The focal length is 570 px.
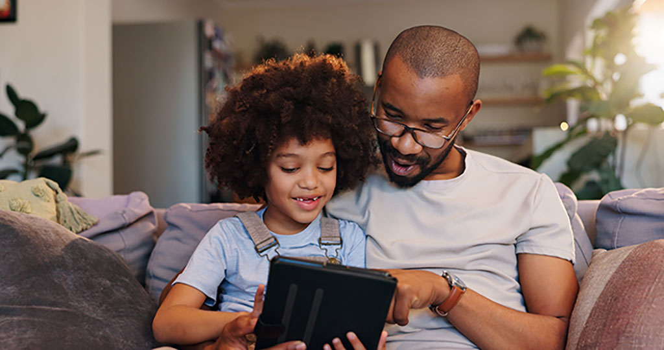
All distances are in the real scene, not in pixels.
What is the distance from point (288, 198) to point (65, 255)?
1.62ft

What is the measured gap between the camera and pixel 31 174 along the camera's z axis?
323cm

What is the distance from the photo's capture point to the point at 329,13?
670cm

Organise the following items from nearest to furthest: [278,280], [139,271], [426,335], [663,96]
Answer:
1. [278,280]
2. [426,335]
3. [139,271]
4. [663,96]

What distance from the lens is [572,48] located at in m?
5.54

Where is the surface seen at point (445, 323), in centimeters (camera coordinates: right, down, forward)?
(24, 32, 122)

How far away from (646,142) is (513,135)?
2.77m

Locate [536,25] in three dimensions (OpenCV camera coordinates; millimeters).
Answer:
(2271, -1659, 6301)

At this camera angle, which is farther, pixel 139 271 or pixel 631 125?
pixel 631 125

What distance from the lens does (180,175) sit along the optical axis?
14.5 feet

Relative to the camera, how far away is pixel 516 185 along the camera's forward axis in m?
1.30

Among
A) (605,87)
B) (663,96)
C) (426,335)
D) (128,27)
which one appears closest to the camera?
(426,335)

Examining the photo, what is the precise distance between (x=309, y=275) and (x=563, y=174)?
3024 mm

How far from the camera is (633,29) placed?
3213mm

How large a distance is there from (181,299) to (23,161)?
2.67 metres

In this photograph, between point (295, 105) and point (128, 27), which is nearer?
point (295, 105)

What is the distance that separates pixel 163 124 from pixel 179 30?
73 centimetres

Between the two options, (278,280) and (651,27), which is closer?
(278,280)

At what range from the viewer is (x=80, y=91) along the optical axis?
337cm

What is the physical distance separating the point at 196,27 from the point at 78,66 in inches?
46.6

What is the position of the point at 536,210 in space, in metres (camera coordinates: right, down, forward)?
(0.45, 0.08, 1.25)

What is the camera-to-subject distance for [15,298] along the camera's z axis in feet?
3.61

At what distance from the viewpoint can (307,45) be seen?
6.57 m
